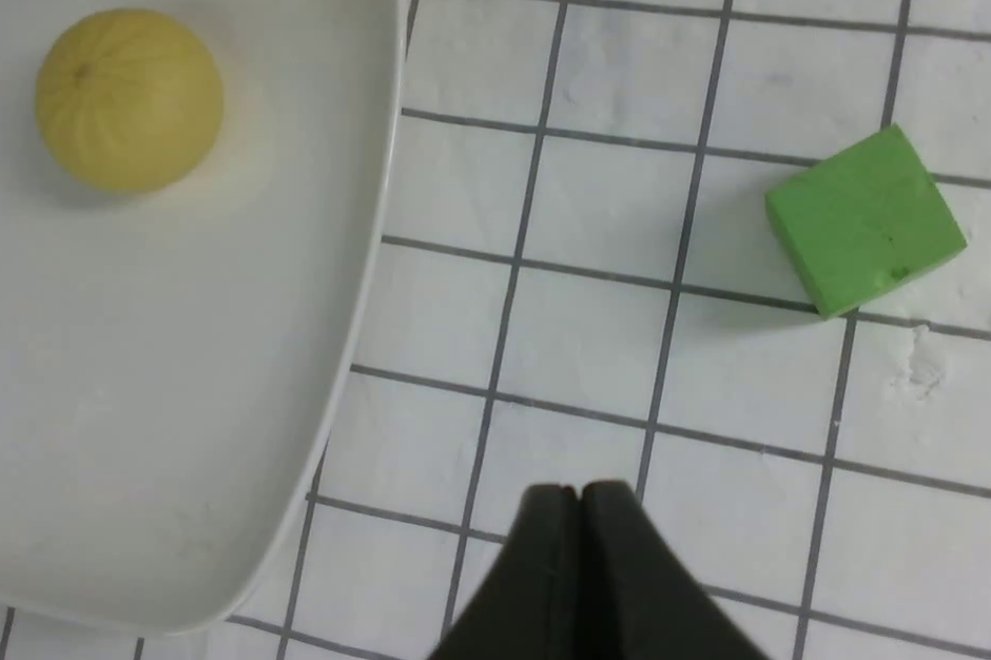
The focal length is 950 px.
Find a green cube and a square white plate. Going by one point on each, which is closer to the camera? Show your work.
Green cube: at (863, 219), depth ≈ 22.9 cm
Square white plate: at (107, 419), depth ≈ 30.1 cm
Depths: 22.9 < 30.1
Answer: green cube
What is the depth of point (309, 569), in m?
0.290
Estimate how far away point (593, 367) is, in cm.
27.7
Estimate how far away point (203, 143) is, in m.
0.292
